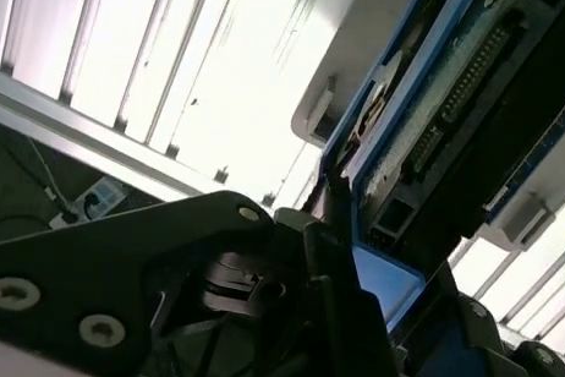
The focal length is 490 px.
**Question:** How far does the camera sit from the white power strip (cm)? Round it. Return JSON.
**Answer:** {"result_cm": 123}

